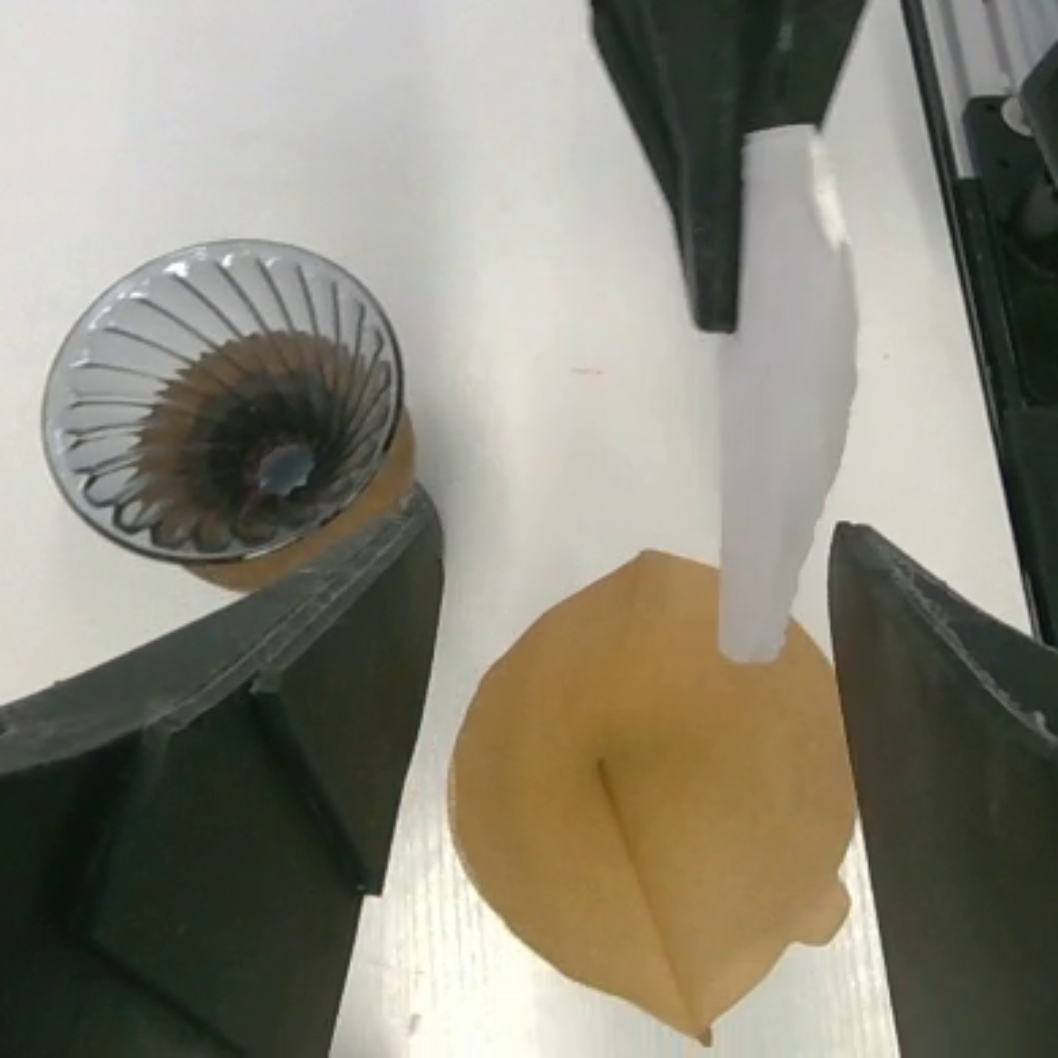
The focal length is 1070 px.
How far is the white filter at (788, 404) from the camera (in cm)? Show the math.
Actual span ≈ 8.6 cm
Endpoints: (788, 128), (788, 617)
Span in pixels = 617 - 128 = 489 px
Depth = focal length · actual span / span in pixels = 1070 · 8.6 / 489 = 18.8 cm
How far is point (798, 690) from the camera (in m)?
0.29
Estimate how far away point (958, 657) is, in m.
0.09
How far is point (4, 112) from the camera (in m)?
0.59
